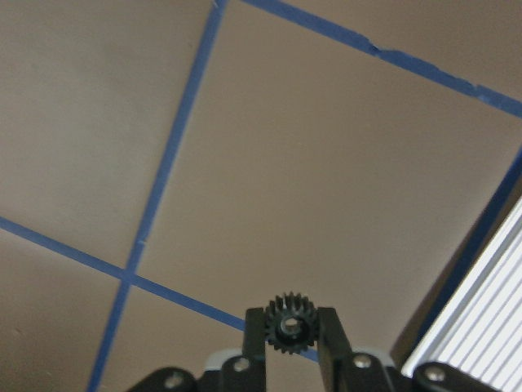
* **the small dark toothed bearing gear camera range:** 144 millimetres
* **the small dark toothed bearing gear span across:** 19 millimetres
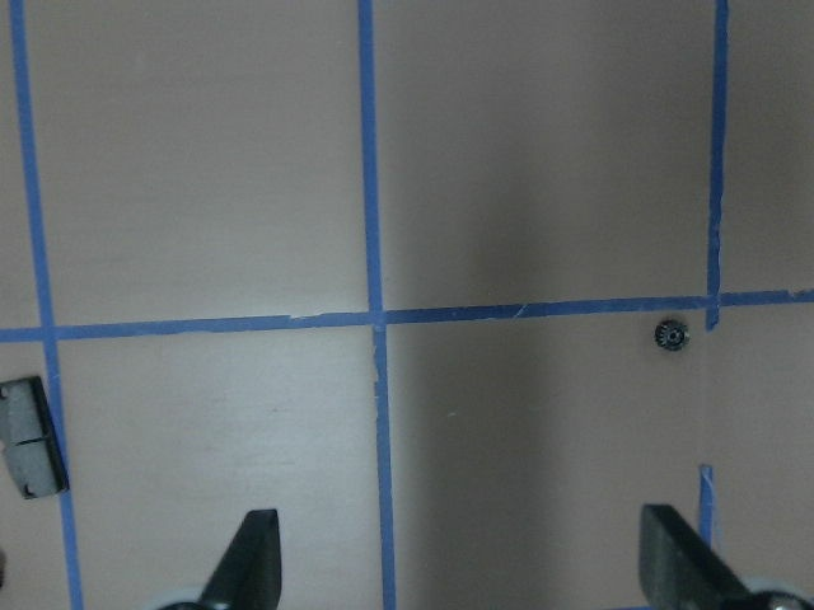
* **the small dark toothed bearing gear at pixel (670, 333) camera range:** 426 millimetres
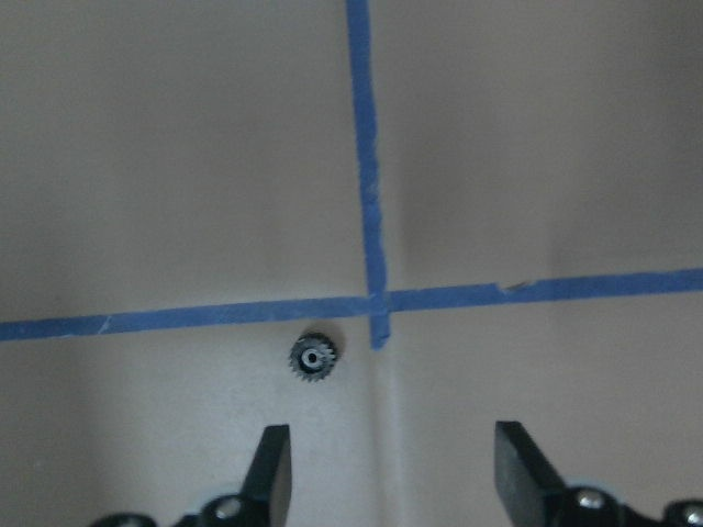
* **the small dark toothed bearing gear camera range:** 244 millimetres
